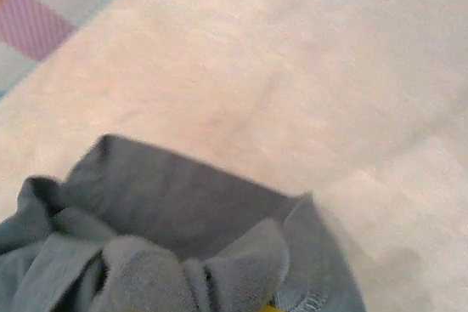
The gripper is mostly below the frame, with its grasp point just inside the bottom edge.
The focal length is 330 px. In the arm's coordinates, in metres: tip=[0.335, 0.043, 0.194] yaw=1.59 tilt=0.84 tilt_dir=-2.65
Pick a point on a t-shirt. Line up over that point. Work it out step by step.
T-shirt: at (196, 275)
Spot straight below the gripper: (310, 288)
Error right in the image: about 0.002 m
Error up in the image: about 0.009 m
Image right, in the arm's axes = (cos(yaw), sin(yaw)) = (cos(1.59), sin(1.59)) = (-0.019, 1.000)
Image up, in the arm's axes = (-sin(yaw), cos(yaw)) = (-1.000, -0.019)
Move = error right * image right + error up * image up = 0.002 * (-0.019, 1.000) + 0.009 * (-1.000, -0.019) = (-0.009, 0.002) m
Target = tip + move = (0.335, 0.043) + (-0.009, 0.002) = (0.326, 0.045) m
Distance to move = sqrt((-0.009)^2 + 0.002^2) = 0.009 m
Lined up before the move (within 0.02 m)? 0.009 < 0.02, so yes
